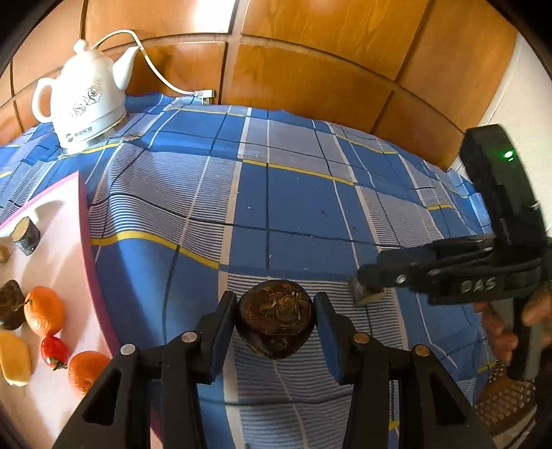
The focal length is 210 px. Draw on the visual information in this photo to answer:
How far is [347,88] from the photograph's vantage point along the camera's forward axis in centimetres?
37.0

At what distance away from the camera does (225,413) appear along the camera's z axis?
0.09 meters

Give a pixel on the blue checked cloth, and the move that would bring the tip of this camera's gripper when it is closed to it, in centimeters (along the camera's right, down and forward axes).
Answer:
[293, 207], offset (2.2, -7.1, 10.3)

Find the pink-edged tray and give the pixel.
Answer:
[86, 242]

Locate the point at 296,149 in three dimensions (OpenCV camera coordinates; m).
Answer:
(0.035, -0.142, 0.309)

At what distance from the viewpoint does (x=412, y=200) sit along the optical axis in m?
0.32

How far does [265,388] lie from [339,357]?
6.4 cm

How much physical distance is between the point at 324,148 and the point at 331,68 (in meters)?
0.21

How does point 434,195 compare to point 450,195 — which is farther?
point 450,195

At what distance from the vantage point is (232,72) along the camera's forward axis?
0.34 meters

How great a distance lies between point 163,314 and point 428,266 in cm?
16.5

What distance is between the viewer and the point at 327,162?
0.31 meters

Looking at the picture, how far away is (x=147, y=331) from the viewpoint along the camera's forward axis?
0.11 metres

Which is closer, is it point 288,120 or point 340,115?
point 288,120

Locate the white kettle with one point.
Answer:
[83,100]

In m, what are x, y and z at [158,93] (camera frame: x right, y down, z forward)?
(-0.263, -0.333, 0.340)

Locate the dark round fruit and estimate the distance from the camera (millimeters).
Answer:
[275,319], 98 millimeters

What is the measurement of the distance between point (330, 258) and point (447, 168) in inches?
28.14

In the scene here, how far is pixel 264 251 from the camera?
0.19 m

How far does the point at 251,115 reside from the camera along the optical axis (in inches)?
13.87

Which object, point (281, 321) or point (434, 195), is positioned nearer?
point (281, 321)
